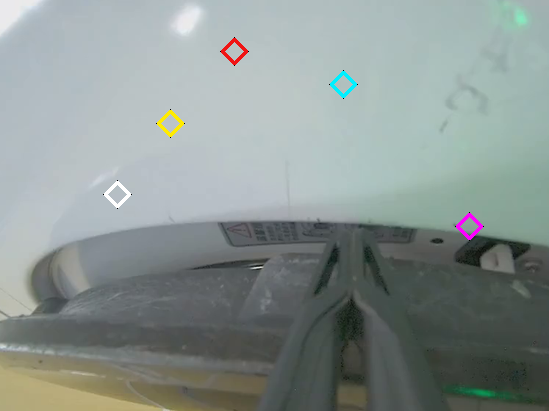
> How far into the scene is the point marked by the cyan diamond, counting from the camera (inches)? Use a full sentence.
The point marked by the cyan diamond appears at a camera distance of 2.8 in.
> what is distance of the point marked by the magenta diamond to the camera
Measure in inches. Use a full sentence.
The camera sees the point marked by the magenta diamond at a depth of 3.7 in.
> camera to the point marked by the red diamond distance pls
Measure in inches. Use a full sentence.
In camera coordinates, the point marked by the red diamond has a depth of 2.9 in.
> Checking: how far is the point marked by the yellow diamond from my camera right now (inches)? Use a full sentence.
The depth at the point marked by the yellow diamond is 3.6 in.
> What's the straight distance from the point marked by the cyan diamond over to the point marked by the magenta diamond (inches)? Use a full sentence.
Measured in 3D, the distance from the point marked by the cyan diamond to the point marked by the magenta diamond is 2.2 in.
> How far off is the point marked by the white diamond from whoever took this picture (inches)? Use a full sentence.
Measured from the camera, the point marked by the white diamond is 4.7 in away.
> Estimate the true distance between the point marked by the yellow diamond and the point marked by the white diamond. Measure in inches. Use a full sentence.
As the crow flies, the point marked by the yellow diamond to the point marked by the white diamond is 1.5 in.
